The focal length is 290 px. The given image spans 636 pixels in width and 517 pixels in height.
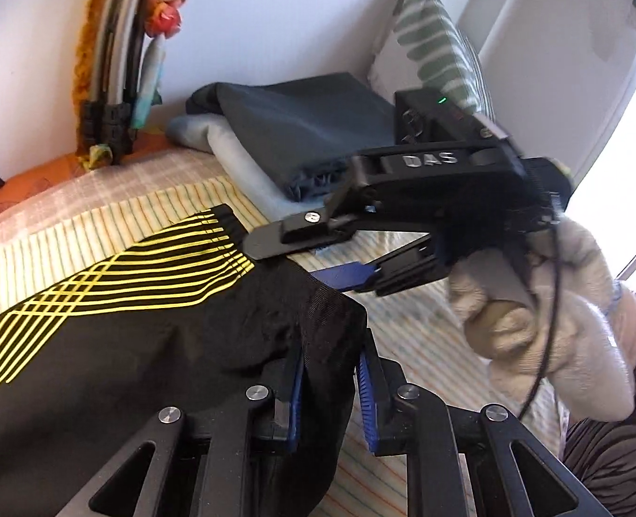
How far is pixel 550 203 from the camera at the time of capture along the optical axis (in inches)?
3.99

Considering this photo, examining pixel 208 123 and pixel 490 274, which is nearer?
pixel 490 274

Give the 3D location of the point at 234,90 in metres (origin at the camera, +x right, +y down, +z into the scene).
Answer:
(-0.089, -0.175, 0.259)

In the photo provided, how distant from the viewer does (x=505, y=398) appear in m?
0.194

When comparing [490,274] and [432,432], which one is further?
[490,274]

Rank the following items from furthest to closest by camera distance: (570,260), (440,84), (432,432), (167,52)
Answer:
(440,84) → (167,52) → (570,260) → (432,432)

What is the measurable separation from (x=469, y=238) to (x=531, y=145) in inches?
45.84

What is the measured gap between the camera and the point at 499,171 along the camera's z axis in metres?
0.102

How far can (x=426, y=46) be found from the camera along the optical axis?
474 millimetres

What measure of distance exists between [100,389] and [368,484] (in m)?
0.164

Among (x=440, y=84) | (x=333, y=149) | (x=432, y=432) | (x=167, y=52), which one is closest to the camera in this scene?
(x=432, y=432)

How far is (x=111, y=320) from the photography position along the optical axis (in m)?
0.143

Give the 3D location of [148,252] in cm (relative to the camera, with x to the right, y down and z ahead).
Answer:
(-11.5, -0.5, 17.2)

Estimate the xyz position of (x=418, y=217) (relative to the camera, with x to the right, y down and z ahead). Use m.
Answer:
(0.045, -0.019, 0.124)

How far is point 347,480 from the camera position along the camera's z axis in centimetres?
12.9

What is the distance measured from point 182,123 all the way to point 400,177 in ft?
1.007

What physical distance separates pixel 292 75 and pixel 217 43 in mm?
190

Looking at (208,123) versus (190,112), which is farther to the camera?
(190,112)

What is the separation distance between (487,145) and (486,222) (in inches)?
1.55

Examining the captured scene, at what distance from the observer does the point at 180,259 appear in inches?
6.96

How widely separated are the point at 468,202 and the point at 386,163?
4.4 centimetres

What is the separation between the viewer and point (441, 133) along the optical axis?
14.1cm

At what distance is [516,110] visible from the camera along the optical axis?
0.841 m
